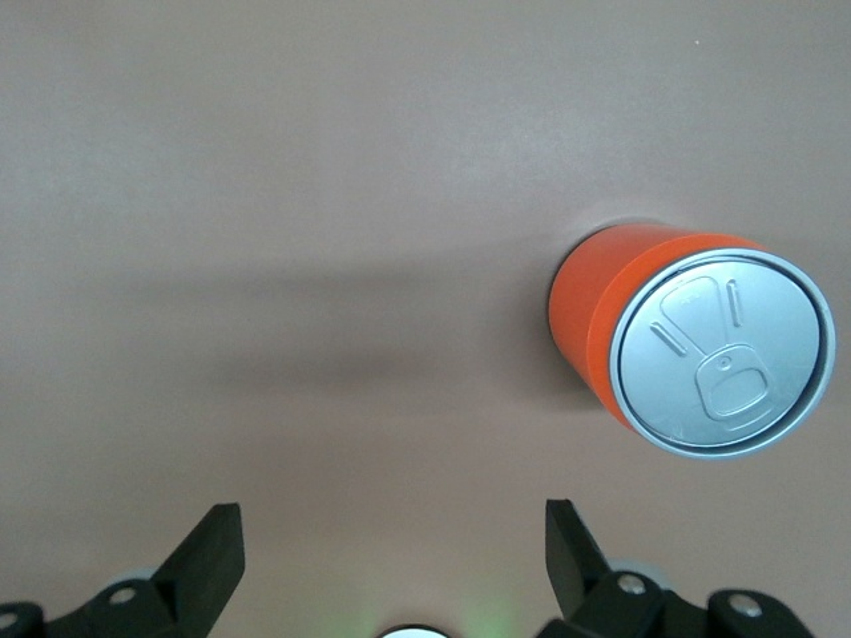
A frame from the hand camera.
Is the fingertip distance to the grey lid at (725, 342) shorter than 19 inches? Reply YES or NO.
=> YES.
